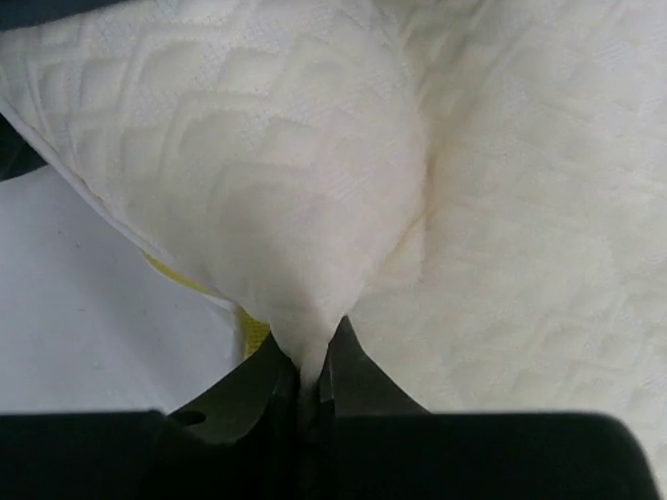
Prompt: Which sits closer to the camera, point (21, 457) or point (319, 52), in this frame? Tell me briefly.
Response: Point (21, 457) sits closer.

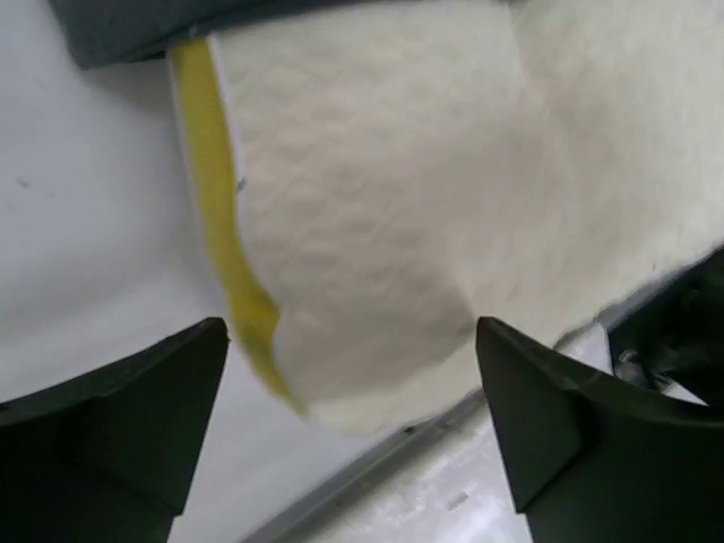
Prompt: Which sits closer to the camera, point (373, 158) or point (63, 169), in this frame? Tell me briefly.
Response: Point (373, 158) sits closer.

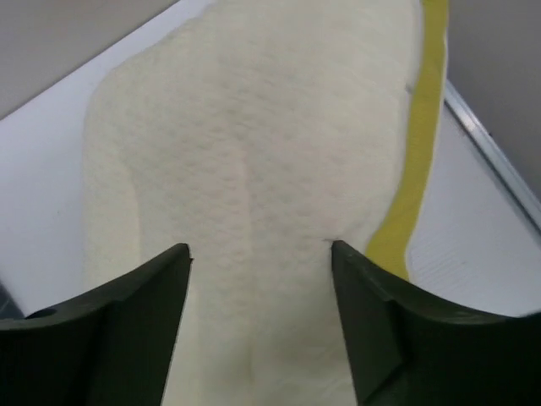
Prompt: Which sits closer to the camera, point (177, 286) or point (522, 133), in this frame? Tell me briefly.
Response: Point (177, 286) sits closer.

